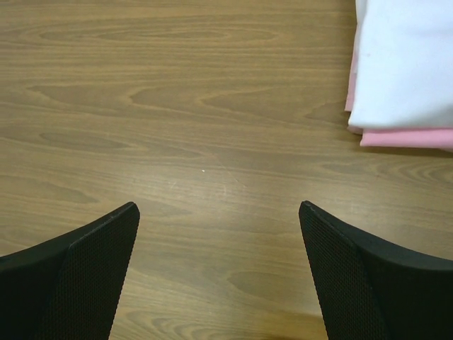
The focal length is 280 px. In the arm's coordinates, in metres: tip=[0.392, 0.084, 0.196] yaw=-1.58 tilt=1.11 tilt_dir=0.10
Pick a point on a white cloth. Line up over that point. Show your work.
White cloth: pixel (405, 74)
Where the gripper would land: (259, 221)
Offset right in the picture ~ 0.153 m
Offset up in the picture ~ 0.131 m
Picture right, in the arm's axes = (cos(yaw), sin(yaw)) = (cos(-1.58), sin(-1.58)) = (-0.009, -1.000)
Picture up, in the arm's axes = (-sin(yaw), cos(yaw)) = (1.000, -0.009)
Move = offset right * picture right + offset up * picture up = 0.153 * (-0.009, -1.000) + 0.131 * (1.000, -0.009) = (0.130, -0.154) m
New position = tip + move = (0.392, 0.084) + (0.130, -0.154) = (0.522, -0.070) m
Distance to move = sqrt(0.130**2 + (-0.154)**2) = 0.202 m
Lined up to begin with (within 0.02 m)? 0.202 >= 0.02, so no
